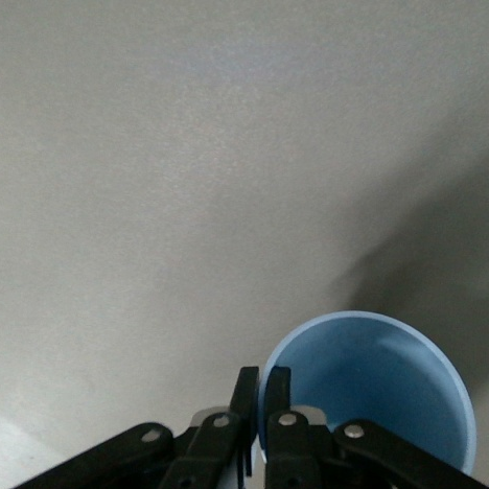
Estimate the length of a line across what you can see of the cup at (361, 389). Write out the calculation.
Physical size ≈ 7.8 cm
Edge pixels: (260, 382), (469, 397)
Apparent size = √((469 − 260)² + (397 − 382)²) = 210 px
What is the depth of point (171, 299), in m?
0.23
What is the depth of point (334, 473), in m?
0.11
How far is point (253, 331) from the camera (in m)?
0.22
